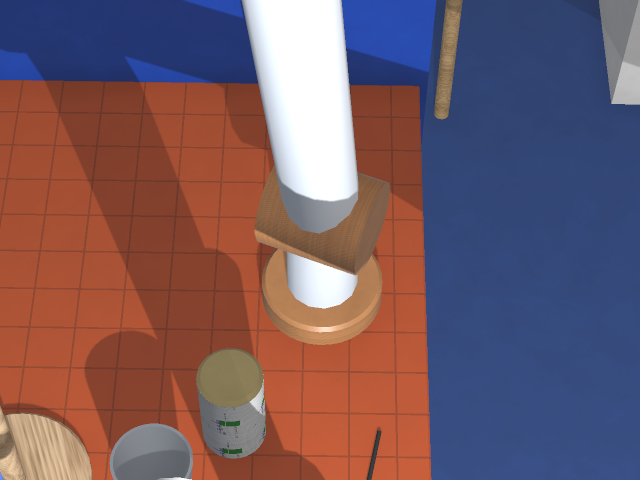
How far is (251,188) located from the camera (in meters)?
1.76

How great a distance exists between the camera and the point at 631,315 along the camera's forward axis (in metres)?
2.61

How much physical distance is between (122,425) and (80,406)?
0.168 ft

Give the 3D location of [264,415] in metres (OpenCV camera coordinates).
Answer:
(-0.057, 0.179, 1.541)

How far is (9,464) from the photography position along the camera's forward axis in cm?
148.2

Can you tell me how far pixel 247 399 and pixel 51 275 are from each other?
13.34 inches

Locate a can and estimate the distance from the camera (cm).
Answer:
(232,402), 146.7 cm

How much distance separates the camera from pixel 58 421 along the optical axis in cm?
157.6

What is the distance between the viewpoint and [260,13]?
114.6 centimetres

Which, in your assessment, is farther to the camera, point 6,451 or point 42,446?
point 42,446

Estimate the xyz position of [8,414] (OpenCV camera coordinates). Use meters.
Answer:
(-0.325, 0.182, 1.579)

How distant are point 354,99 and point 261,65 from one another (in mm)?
612

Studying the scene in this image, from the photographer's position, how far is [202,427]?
1.56 m

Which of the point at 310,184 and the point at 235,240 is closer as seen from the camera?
the point at 310,184

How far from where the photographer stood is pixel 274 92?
1.26 m

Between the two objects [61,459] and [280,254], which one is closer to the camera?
[61,459]

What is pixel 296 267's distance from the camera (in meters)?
1.58

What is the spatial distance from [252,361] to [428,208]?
1.28 m
